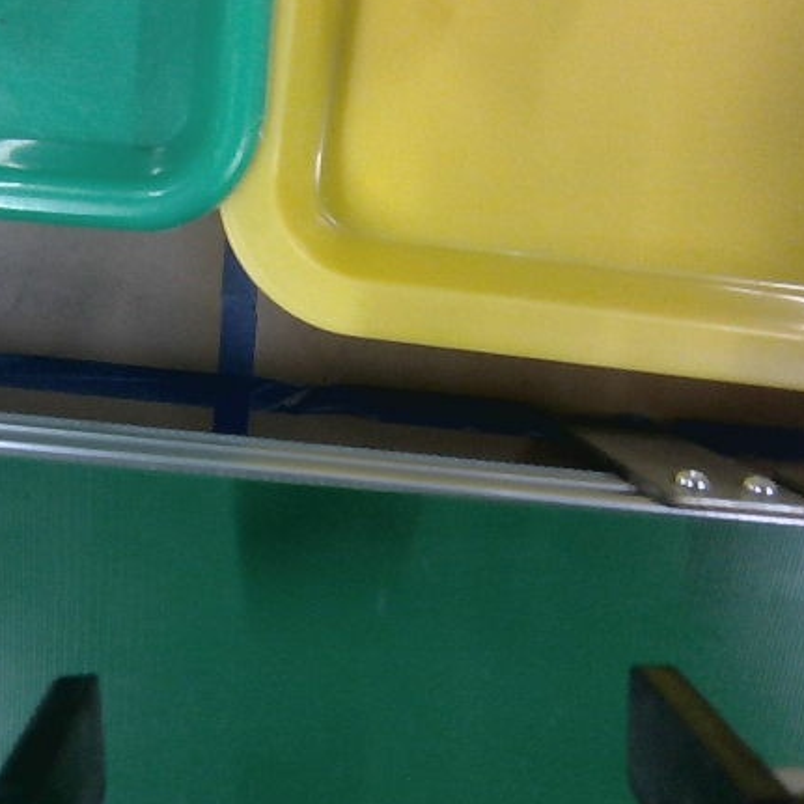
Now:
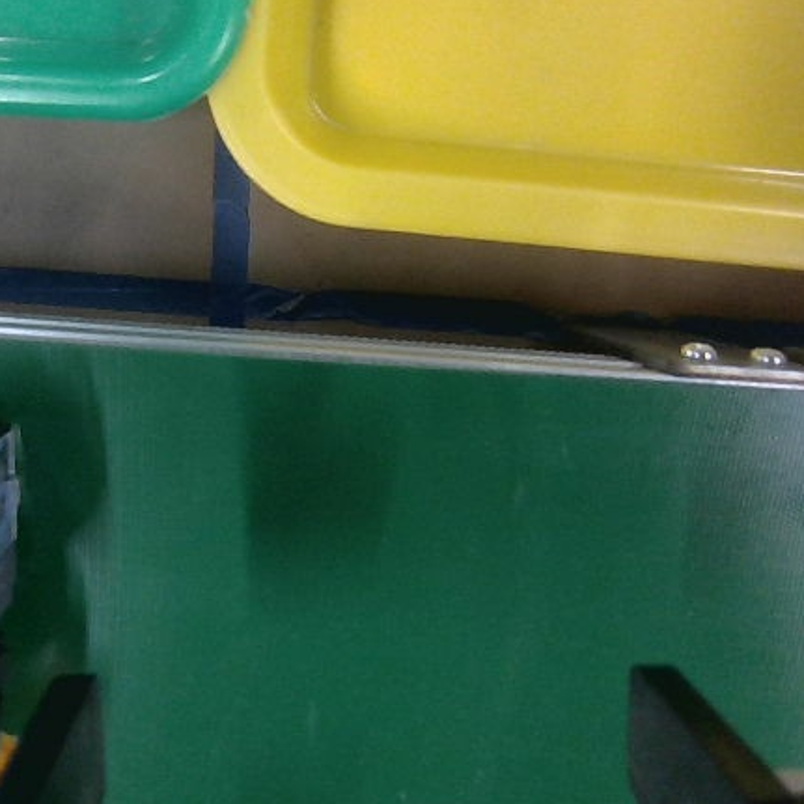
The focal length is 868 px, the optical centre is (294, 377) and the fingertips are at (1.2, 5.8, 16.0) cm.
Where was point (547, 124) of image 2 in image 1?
[552, 234]
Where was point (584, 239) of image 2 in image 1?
[586, 355]
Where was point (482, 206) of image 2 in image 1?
[485, 321]
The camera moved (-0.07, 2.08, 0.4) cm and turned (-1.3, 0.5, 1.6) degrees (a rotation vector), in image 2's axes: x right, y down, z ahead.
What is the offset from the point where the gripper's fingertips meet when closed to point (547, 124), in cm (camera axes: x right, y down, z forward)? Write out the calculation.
Match in image 1: (552, 234)
Lens distortion: small
Corrected for the turn = (552, 234) rotated by (1.3, -0.5, -1.6) degrees = (540, 207)
Disparity in y = 207 - 124 = 83 px
Pixels from centre = 207 - 377 = -170 px
Depth = (focal length · move down - pixels from centre · move ahead) / disparity = (868 · 2.08 - (-170) · 0.4) / 83 = (1805.44 - (-68)) / 83 = 1873.44 / 83 = 22.6 cm
Right of the camera = (x - centre x) · depth / focal length = (547 - 294) · 22.6 / 868 = 6.6 cm
Down from the camera = (y - centre y) · depth / focal length = (124 - 377) · 22.6 / 868 = -6.6 cm
From the fingertips = (right, down, depth) - fingertips = (6.6, -6.6, 22.6) - (1.2, 5.8, 16.0) = (5.4, -12.4, 6.6) cm
Would the fingertips close on that exact spot? no
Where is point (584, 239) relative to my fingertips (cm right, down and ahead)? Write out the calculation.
Match in image 1: (586, 355)
Lens distortion: small
Corrected for the turn = (586, 355) rotated by (1.3, -0.5, -1.6) degrees = (577, 327)
Disparity in y = 327 - 239 = 88 px
Pixels from centre = 327 - 377 = -50 px
Depth = (focal length · move down - pixels from centre · move ahead) / disparity = (868 · 2.08 - (-50) · 0.4) / 88 = (1805.44 - (-20)) / 88 = 1825.44 / 88 = 20.7 cm
Right of the camera = (x - centre x) · depth / focal length = (584 - 294) · 20.7 / 868 = 6.9 cm
Down from the camera = (y - centre y) · depth / focal length = (239 - 377) · 20.7 / 868 = -3.3 cm
From the fingertips = (right, down, depth) - fingertips = (6.9, -3.3, 20.7) - (1.2, 5.8, 16.0) = (5.7, -9.1, 4.7) cm
Would the fingertips close on that exact spot? no
